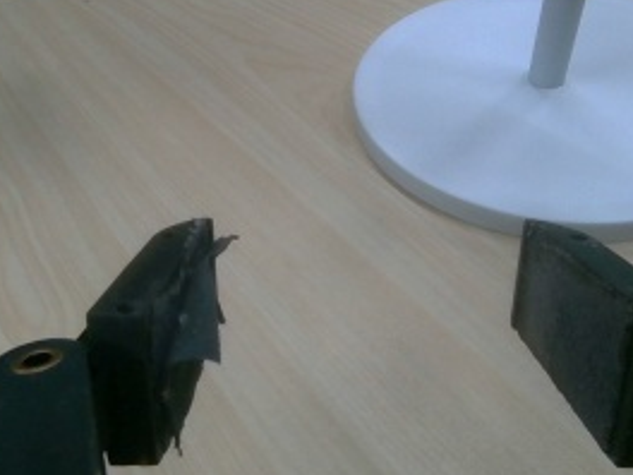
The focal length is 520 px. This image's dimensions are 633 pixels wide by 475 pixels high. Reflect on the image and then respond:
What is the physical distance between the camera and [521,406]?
17.8 centimetres

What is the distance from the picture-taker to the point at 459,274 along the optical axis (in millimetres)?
214

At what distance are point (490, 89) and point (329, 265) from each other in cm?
13.1

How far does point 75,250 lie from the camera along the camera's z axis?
0.250 metres

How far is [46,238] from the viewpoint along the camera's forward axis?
0.841 ft

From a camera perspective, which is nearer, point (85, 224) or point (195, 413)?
point (195, 413)

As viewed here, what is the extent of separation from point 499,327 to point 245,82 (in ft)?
0.696

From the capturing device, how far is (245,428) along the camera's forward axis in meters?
0.185

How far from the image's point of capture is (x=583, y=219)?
21.0 centimetres

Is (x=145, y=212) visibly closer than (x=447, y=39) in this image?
Yes

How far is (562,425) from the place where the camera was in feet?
0.565

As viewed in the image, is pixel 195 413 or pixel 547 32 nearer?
pixel 195 413

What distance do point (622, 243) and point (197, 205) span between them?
19.1 centimetres

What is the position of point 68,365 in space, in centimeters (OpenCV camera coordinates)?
(-3.0, 1.6, 6.4)

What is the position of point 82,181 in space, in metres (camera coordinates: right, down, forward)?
(-0.127, -0.031, 0.281)

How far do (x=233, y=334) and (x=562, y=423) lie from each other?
4.81 inches

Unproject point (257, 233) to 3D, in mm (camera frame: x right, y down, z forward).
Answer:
(-27, -2, 242)

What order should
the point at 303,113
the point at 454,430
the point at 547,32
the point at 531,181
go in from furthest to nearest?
1. the point at 303,113
2. the point at 547,32
3. the point at 531,181
4. the point at 454,430

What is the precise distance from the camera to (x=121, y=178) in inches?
10.96

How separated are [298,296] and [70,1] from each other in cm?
37.1

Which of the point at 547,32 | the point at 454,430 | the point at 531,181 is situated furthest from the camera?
the point at 547,32

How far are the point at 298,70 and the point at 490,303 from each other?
19.3cm

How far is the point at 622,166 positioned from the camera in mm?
227
